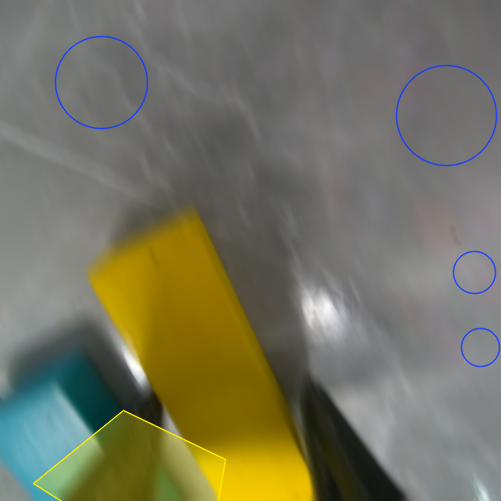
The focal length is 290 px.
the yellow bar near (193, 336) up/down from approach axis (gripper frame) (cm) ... 3.2 up
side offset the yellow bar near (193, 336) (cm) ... 0.8 left
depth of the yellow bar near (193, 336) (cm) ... 7.5
